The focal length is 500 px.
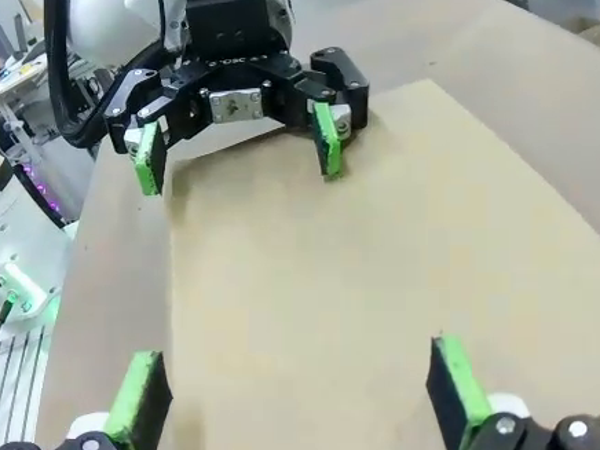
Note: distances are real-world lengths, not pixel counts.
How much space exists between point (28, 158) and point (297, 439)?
92.58 inches

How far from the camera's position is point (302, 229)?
231 mm

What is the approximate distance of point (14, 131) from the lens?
77.58 inches

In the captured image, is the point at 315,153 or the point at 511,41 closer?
the point at 315,153

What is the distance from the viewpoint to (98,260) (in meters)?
0.449

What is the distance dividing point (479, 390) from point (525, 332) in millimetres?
59

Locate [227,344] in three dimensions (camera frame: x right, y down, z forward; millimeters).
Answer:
(-28, 47, 188)

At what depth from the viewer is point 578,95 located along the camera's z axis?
0.395 m

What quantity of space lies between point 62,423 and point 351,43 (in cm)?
55.4

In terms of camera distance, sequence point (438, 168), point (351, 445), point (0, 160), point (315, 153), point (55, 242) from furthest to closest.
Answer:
point (55, 242) → point (0, 160) → point (315, 153) → point (438, 168) → point (351, 445)

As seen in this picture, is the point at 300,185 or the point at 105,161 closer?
the point at 300,185

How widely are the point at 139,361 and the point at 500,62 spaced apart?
478 mm

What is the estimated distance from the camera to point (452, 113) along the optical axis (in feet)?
0.904

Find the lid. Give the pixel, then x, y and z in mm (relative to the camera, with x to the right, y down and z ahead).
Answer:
[384,256], at (35, 13, 204)

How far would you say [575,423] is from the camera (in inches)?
3.61

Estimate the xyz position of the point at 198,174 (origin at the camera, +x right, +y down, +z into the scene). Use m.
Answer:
(-0.061, -0.031, 0.295)

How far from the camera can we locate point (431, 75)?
1.641ft

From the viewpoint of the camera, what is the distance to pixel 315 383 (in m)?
0.166
